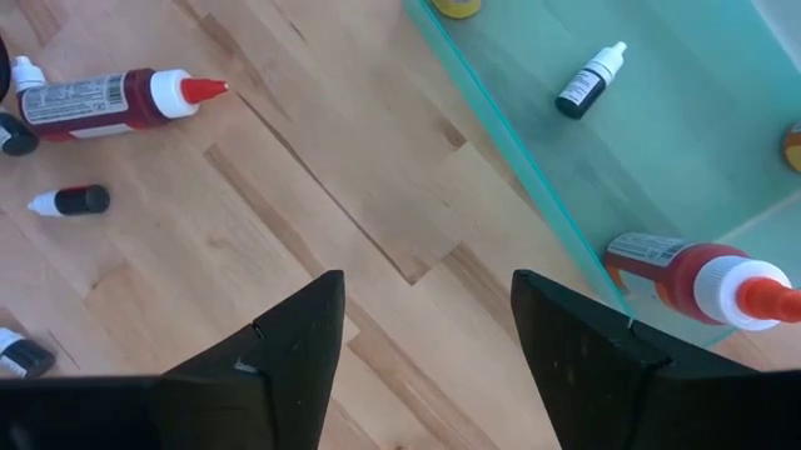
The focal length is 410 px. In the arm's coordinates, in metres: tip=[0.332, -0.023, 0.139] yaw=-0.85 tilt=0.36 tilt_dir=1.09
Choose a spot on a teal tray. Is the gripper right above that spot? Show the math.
Teal tray: at (666, 168)
Where the gripper would land: (448, 248)
Gap right in the image ≈ 0.133 m
Gap up in the image ≈ 0.051 m
Image right, in the arm's axes = (cos(yaw), sin(yaw)) = (cos(-0.85), sin(-0.85)) = (0.660, -0.751)
Image up, in the arm's axes = (-sin(yaw), cos(yaw)) = (0.751, 0.660)
Move = gap right * image right + gap up * image up = 0.133 * (0.660, -0.751) + 0.051 * (0.751, 0.660) = (0.126, -0.066) m
New position = tip + move = (0.332, -0.023) + (0.126, -0.066) = (0.458, -0.089) m
Length of the move = sqrt(0.126^2 + (-0.066)^2) = 0.142 m
Lined up (within 0.02 m)? 0.142 >= 0.02, so no
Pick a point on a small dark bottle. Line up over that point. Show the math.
Small dark bottle: at (588, 85)
Where the gripper would land: (448, 248)
Gap right in the image ≈ 0.080 m
Gap up in the image ≈ 0.095 m
Image right, in the arm's axes = (cos(yaw), sin(yaw)) = (cos(-0.85), sin(-0.85)) = (0.660, -0.751)
Image up, in the arm's axes = (-sin(yaw), cos(yaw)) = (0.751, 0.660)
Move = gap right * image right + gap up * image up = 0.080 * (0.660, -0.751) + 0.095 * (0.751, 0.660) = (0.124, 0.003) m
New position = tip + move = (0.332, -0.023) + (0.124, 0.003) = (0.456, -0.020) m
Length of the move = sqrt(0.124^2 + 0.003^2) = 0.124 m
Lined up before the move (within 0.02 m)? 0.124 >= 0.02, so no
